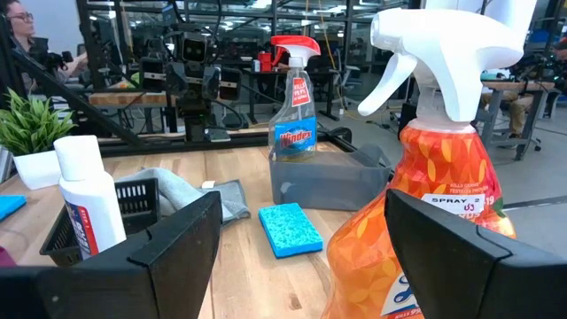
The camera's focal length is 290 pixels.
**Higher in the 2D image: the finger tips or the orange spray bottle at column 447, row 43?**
The orange spray bottle at column 447, row 43.

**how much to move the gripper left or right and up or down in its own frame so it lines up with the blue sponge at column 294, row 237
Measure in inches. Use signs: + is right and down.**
[+0.2, +6.9]

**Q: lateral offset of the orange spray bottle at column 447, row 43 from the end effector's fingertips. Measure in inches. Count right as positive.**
+3.2

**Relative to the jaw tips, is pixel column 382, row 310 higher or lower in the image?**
Lower.

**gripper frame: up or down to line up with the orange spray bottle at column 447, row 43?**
up

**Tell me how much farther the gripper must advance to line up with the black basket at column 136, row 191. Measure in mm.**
303

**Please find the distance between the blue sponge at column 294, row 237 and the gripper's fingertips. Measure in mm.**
280

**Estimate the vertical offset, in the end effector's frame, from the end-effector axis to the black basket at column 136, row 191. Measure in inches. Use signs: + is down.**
+6.0

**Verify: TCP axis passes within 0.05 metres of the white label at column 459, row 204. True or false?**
False.

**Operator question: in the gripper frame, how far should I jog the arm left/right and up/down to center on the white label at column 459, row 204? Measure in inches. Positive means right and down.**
[+3.9, +1.3]

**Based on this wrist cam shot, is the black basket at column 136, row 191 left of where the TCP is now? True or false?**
True.

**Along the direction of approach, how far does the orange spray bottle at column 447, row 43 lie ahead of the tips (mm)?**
73

